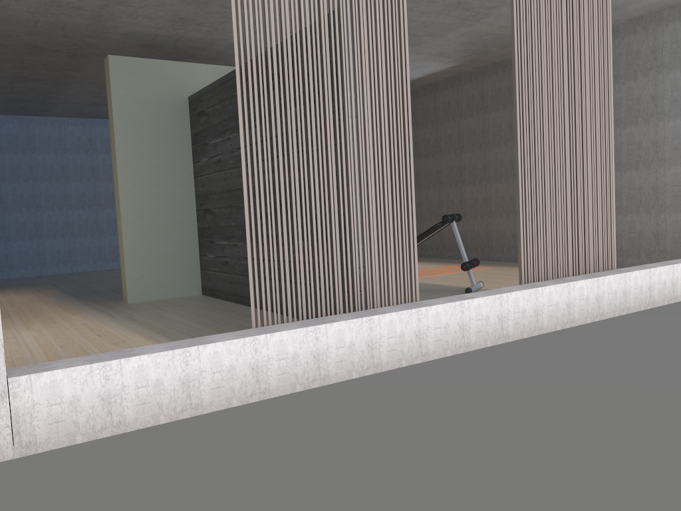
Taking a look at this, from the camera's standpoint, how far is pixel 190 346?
2602 millimetres

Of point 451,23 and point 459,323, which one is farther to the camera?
point 451,23

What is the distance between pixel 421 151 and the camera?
9.68 meters

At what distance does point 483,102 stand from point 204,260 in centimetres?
468

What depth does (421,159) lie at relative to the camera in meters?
9.70

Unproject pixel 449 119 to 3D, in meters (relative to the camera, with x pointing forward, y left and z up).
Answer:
(9.08, -1.67, 2.09)

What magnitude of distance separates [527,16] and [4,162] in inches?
362

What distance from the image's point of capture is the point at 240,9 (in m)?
2.89

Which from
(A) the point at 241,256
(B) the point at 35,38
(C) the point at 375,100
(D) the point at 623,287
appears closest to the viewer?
(C) the point at 375,100

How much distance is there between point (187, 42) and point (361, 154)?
4.05m

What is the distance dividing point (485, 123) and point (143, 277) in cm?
520

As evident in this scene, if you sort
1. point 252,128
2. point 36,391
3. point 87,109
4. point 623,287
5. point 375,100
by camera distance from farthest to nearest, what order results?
point 87,109
point 623,287
point 375,100
point 252,128
point 36,391

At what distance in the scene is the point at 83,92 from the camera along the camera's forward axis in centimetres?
863

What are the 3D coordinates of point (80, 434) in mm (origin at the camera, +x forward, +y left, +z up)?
(2366, 1044, -719)

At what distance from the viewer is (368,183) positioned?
11.0 ft

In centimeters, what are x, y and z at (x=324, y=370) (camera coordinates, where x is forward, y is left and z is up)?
(298, 8, -58)

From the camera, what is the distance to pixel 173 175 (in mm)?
6292

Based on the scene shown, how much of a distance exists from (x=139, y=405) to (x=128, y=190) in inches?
158

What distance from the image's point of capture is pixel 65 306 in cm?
613

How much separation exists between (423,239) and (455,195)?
350 cm

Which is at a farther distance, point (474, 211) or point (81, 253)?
point (81, 253)

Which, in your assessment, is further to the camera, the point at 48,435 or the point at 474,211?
the point at 474,211

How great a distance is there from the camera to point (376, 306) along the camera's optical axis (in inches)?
134
